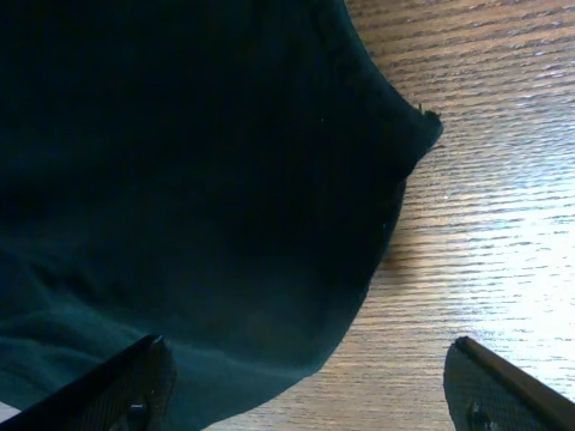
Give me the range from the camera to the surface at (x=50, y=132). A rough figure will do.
12 centimetres
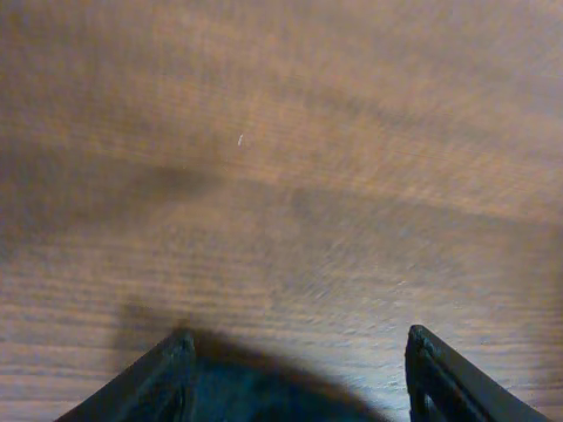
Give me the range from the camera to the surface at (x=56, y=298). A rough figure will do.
13 centimetres
